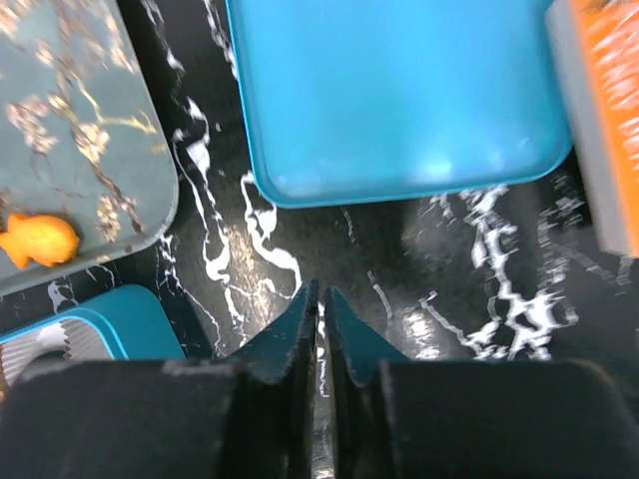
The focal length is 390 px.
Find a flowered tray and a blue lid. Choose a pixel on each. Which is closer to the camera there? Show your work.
Flowered tray: at (85, 157), depth ≈ 26.4 cm
Blue lid: at (375, 100), depth ≈ 23.6 cm
Comparison: 23.6 < 26.4
Answer: blue lid
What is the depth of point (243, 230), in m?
0.27
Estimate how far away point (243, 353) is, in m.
0.09
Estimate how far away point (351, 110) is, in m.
0.24
